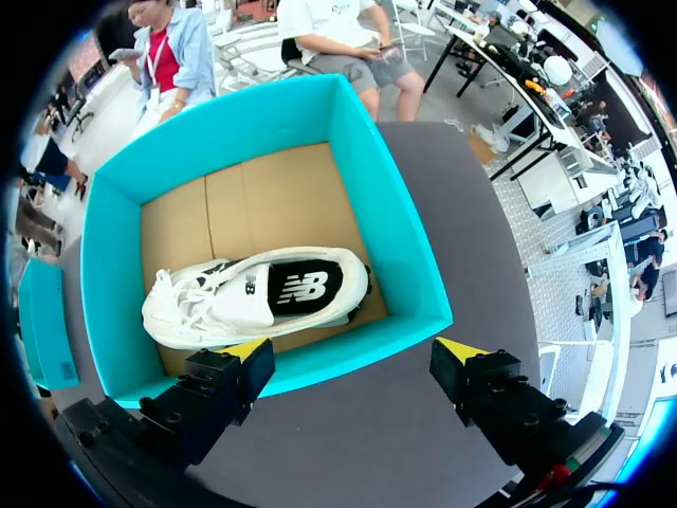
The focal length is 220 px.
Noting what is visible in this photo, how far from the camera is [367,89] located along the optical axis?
0.746 m

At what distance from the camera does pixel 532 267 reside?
1.160 meters

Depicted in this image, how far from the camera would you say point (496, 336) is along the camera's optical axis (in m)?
0.323

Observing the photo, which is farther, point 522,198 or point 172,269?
point 522,198

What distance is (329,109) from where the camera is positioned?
0.254m

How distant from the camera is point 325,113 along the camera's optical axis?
0.854ft

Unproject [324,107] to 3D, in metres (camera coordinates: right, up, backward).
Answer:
(-0.040, 0.206, -0.248)

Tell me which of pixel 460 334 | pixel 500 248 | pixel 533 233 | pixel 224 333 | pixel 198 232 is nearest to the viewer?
pixel 224 333

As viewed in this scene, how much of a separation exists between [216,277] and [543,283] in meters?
2.083

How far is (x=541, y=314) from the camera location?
1.297 m

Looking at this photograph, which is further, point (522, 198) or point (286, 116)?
point (522, 198)

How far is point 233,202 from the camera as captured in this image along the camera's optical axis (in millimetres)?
281

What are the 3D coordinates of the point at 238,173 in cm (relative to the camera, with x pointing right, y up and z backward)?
(-17.7, 13.4, -29.0)

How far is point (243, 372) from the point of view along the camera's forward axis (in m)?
0.076

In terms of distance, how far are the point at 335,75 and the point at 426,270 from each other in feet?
0.805

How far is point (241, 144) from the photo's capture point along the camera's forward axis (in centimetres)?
25.7

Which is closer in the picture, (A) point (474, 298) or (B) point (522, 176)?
(A) point (474, 298)

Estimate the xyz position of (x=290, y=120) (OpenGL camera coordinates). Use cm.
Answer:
(-8.6, 19.0, -25.1)

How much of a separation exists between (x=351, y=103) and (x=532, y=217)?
6.694 feet

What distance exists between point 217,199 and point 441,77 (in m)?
2.646

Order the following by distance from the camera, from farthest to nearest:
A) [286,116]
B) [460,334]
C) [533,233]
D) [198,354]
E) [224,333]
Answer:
[533,233] > [460,334] > [286,116] > [224,333] > [198,354]

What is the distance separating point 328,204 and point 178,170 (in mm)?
243

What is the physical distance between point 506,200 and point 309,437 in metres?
1.889
